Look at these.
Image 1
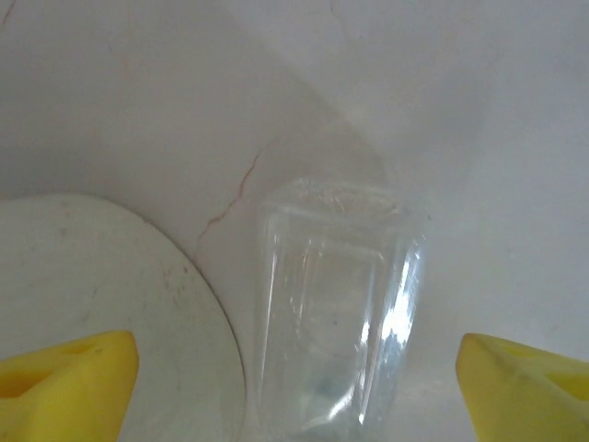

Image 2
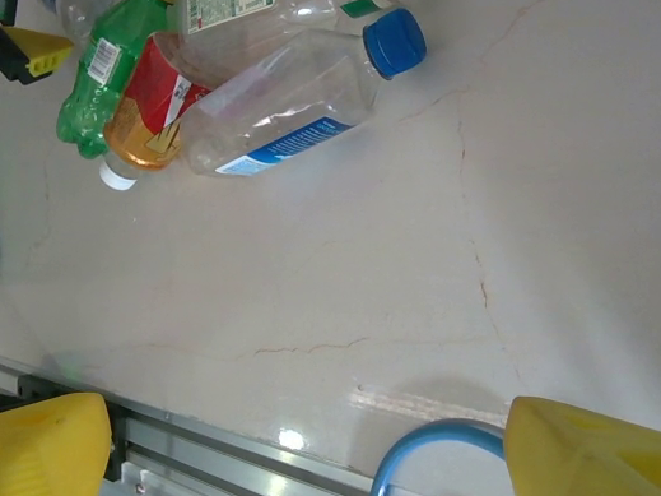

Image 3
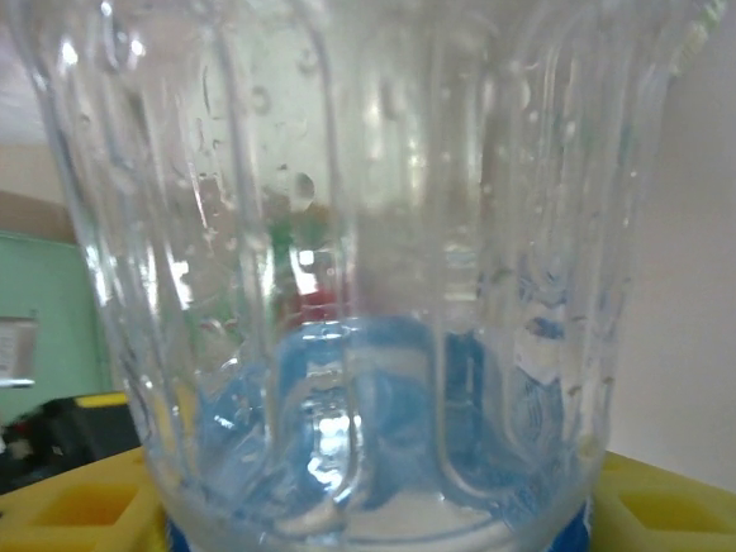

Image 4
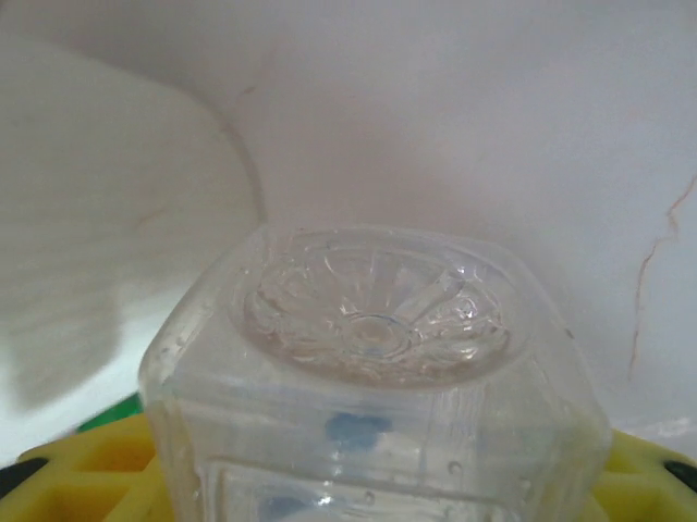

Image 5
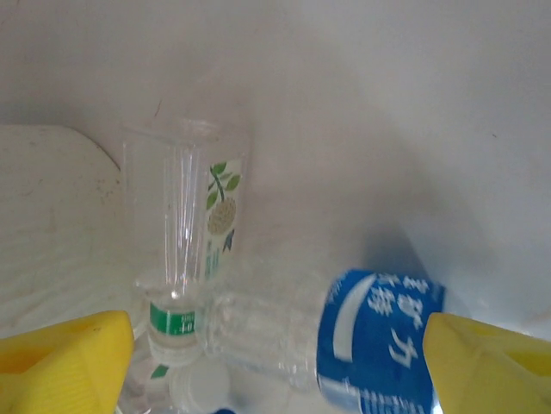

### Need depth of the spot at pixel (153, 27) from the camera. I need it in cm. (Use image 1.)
The depth of the spot at pixel (153, 27) is 17.6 cm.

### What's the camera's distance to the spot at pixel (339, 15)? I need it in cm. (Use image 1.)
The camera sees the spot at pixel (339, 15) at a depth of 14.5 cm.

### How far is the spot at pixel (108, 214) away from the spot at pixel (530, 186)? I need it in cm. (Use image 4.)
A string stretched from the spot at pixel (108, 214) to the spot at pixel (530, 186) would measure 20.6 cm.

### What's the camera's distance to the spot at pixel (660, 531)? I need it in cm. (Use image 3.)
The image puts the spot at pixel (660, 531) at a depth of 6.0 cm.

